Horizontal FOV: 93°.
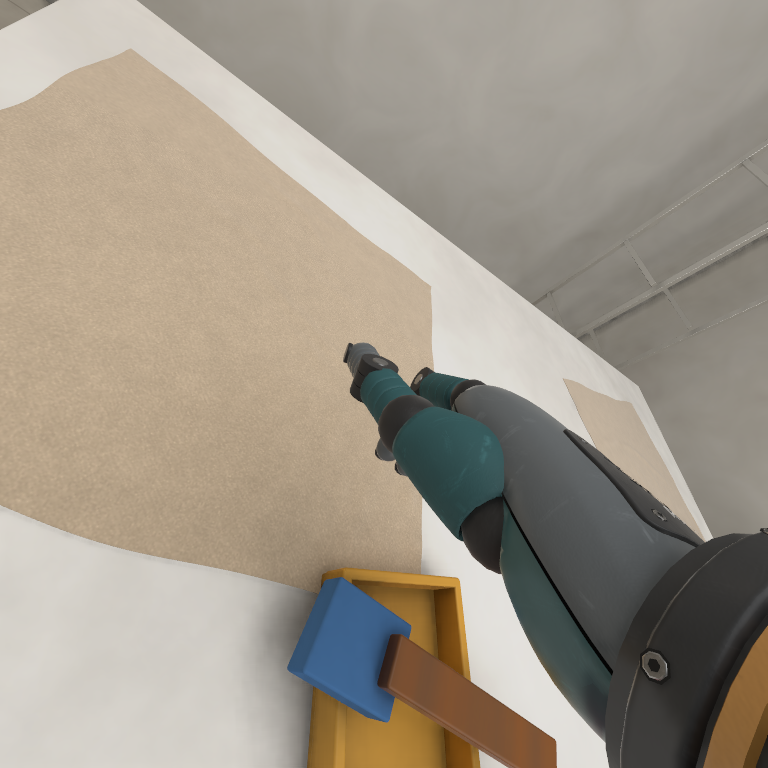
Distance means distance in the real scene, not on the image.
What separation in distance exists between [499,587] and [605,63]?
6.994ft

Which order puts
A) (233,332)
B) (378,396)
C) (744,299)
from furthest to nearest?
(744,299) > (233,332) > (378,396)

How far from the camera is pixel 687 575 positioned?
0.058m

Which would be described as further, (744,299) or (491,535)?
(744,299)

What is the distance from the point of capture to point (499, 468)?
0.095 m

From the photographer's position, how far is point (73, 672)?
182mm

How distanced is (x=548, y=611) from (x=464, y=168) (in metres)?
2.205

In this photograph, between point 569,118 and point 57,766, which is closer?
point 57,766

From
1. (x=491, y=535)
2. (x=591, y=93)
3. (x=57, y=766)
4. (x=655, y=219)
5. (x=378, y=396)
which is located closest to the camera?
(x=491, y=535)

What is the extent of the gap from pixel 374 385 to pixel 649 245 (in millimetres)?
2888

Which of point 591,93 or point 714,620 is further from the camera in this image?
point 591,93

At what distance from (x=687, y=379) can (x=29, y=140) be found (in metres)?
3.057

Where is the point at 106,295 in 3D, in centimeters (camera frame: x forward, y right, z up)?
(27.5, -21.1, 6.7)

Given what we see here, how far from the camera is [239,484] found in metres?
0.273

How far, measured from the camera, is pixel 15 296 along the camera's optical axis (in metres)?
0.239

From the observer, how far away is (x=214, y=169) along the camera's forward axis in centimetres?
41.5

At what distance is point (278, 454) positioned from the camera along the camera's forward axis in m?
0.304

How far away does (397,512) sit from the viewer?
0.354 m

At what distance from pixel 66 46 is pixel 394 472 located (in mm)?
539

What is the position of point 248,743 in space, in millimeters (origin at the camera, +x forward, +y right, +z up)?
(211, -79, -208)

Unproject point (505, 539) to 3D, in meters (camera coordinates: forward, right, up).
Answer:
(0.084, 0.028, -0.036)

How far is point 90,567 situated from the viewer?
20.3 cm

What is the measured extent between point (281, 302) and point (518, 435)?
0.334 meters
